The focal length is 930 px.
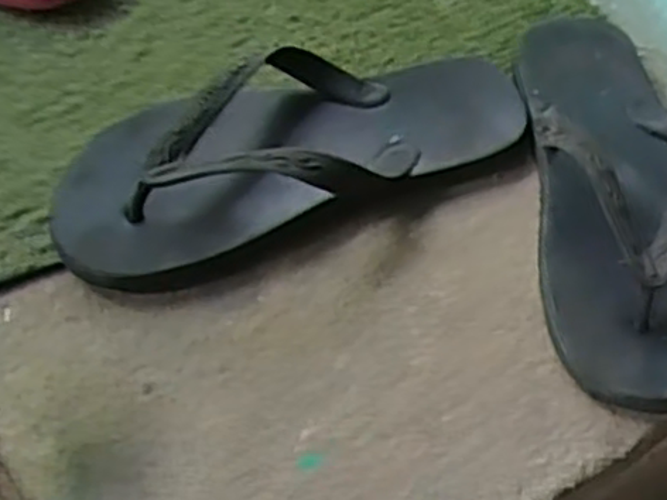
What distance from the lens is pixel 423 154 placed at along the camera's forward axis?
0.54 metres

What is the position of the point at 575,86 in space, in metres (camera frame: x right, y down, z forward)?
(0.153, -0.103, 0.578)

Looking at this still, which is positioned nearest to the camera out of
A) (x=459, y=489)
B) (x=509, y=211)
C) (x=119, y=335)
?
(x=459, y=489)

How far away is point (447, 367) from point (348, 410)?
0.06 m

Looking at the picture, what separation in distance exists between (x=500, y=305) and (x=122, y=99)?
10.92 inches

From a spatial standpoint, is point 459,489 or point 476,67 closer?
point 459,489

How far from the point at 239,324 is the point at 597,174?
200 mm

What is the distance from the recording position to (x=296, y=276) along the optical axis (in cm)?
51.0

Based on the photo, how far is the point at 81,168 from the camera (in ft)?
1.72

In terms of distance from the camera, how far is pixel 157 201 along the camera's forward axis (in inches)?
20.48

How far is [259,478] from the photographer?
433 mm

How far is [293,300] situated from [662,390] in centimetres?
19.4

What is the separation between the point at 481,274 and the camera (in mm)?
505

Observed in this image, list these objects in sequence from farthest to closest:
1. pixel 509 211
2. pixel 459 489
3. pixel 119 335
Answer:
1. pixel 509 211
2. pixel 119 335
3. pixel 459 489

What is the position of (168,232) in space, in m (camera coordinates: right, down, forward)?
(-0.089, -0.010, 0.508)

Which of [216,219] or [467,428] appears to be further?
[216,219]

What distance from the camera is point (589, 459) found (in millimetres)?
433

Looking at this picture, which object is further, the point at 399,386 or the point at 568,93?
the point at 568,93

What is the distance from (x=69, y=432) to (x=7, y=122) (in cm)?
22.2

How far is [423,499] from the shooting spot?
424 mm

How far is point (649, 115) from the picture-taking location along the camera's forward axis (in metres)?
0.56

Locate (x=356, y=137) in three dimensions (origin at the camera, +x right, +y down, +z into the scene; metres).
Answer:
(0.014, -0.067, 0.555)

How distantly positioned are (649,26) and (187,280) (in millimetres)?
383
